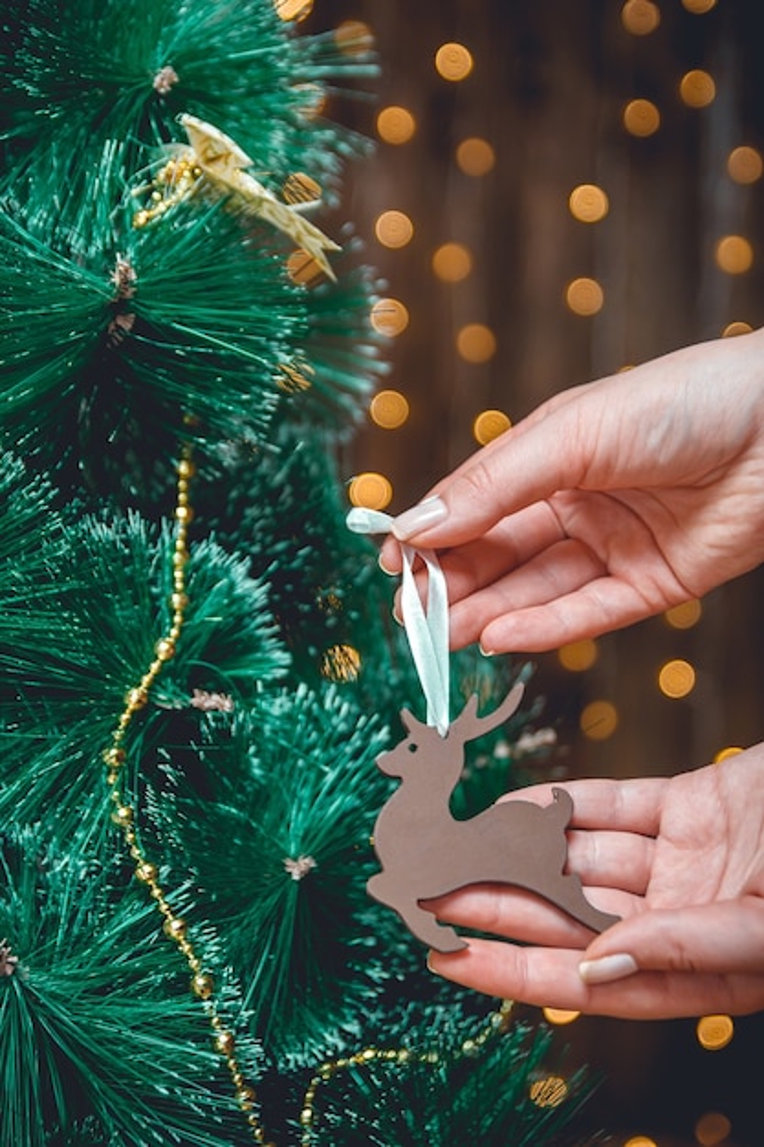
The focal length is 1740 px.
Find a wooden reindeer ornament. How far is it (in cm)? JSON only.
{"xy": [466, 843], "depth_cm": 56.8}
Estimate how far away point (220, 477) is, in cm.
63.2
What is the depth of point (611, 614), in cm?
65.2
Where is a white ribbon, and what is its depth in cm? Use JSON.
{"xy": [420, 616], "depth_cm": 58.9}
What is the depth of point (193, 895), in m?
0.572
